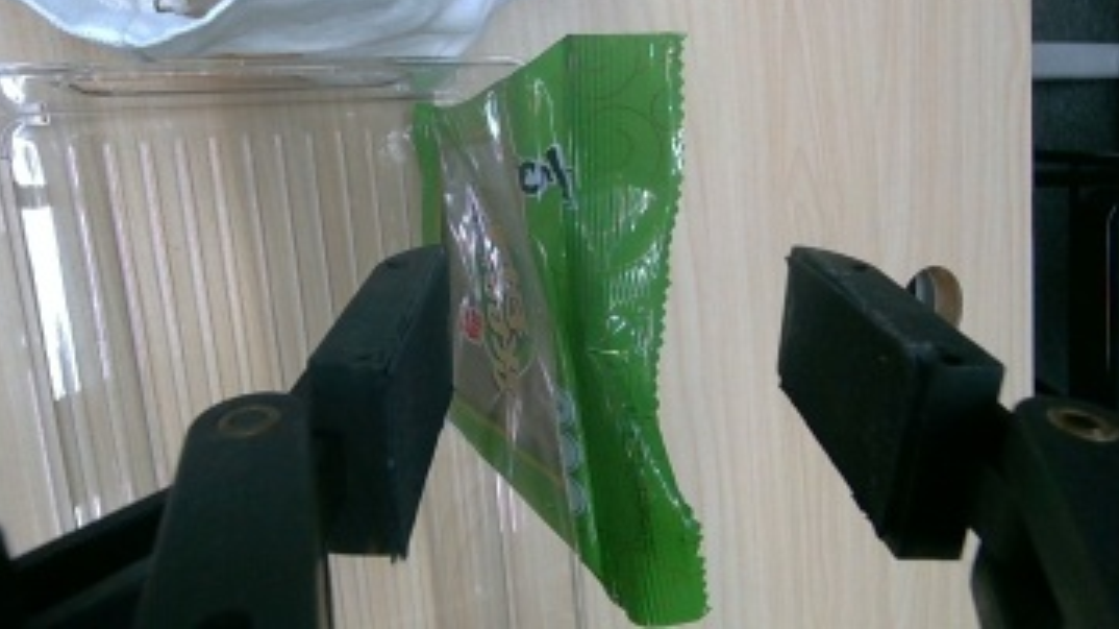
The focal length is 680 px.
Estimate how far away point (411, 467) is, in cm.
7.9
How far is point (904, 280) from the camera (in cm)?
35.8
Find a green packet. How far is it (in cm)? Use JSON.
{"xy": [551, 158], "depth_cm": 13.0}
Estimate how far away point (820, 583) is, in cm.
35.6
